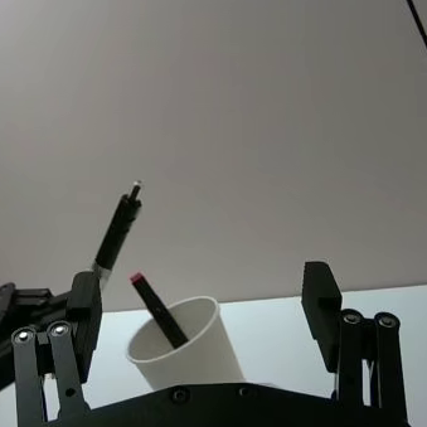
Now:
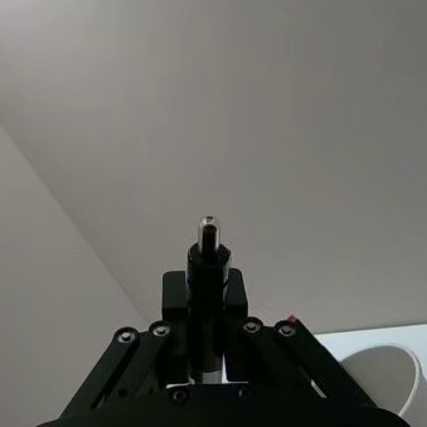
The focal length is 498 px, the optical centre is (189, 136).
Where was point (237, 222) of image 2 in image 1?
[101, 205]
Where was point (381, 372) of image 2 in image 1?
[193, 315]
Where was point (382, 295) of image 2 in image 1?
[206, 275]
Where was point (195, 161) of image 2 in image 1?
[74, 148]
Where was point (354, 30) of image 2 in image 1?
[219, 71]
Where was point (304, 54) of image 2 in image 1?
[180, 80]
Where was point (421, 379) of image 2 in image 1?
[218, 314]
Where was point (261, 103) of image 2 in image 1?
[140, 110]
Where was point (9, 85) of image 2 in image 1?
out of view
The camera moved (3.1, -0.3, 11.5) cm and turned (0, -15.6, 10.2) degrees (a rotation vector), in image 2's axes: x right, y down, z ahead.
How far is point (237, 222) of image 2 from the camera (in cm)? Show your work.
Match in image 1: (101, 205)
Lens distortion: small
With the camera's turn undone = (101, 205) rotated by (0, 15.6, -10.2) degrees = (250, 207)
Disparity in y = 207 - 222 = -15 px
Pixels from centre = 207 - 136 = 71 px
Depth = (focal length × move down - pixels from centre × move ahead) / disparity = (498 × (-0.3) - 71 × 11.5) / (-15) = (-149.4 - 816.5) / (-15) = -965.9 / (-15) = 64.4 cm
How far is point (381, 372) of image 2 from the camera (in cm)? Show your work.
Match in image 1: (193, 315)
Lens distortion: small
With the camera's turn undone = (193, 315) rotated by (0, 15.6, -10.2) degrees = (366, 308)
Disparity in y = 308 - 372 = -64 px
Pixels from centre = 308 - 136 = 172 px
Depth = (focal length × move down - pixels from centre × move ahead) / disparity = (498 × (-0.3) - 172 × 11.5) / (-64) = (-149.4 - 1978) / (-64) = -2127.4 / (-64) = 33.2 cm
